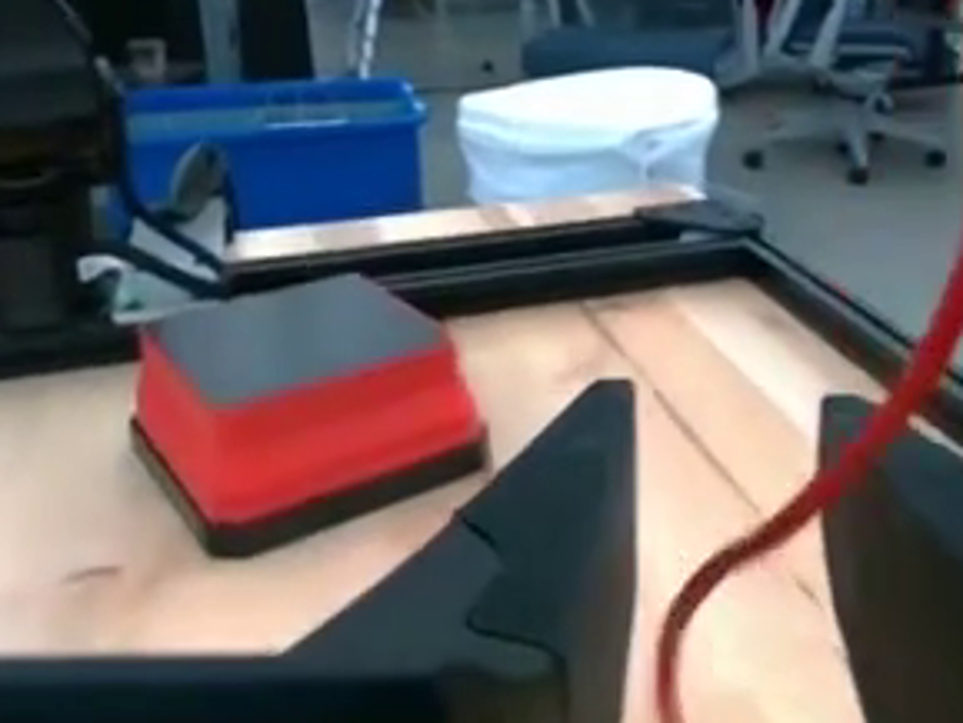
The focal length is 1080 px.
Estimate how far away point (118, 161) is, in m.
0.51
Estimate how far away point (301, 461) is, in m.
0.38
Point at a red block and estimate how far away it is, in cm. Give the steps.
Pixel: (301, 408)
Edges: (145, 458), (452, 345)
Apparent span = sqrt((452 - 145)^2 + (458 - 345)^2) = 327 px
Actual span: about 12.5 cm
Distance = focal length * actual span / apparent span = 1080 * 12.5 / 327 = 41.3 cm
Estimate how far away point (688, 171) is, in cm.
172.1
